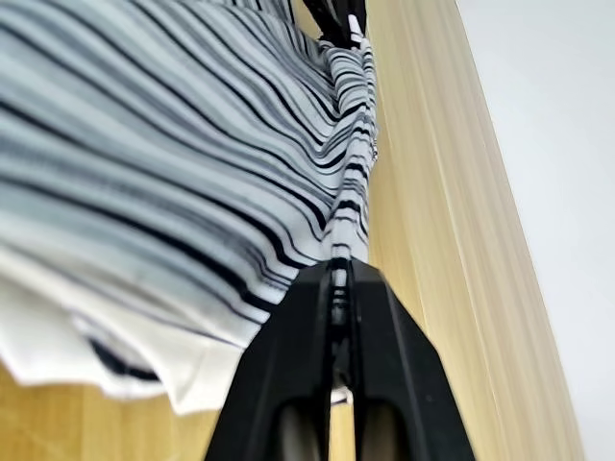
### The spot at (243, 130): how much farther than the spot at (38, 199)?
54mm

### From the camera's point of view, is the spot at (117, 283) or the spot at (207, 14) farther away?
The spot at (207, 14)

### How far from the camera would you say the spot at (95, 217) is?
118mm

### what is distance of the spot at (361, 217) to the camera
115mm

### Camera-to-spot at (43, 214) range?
109mm

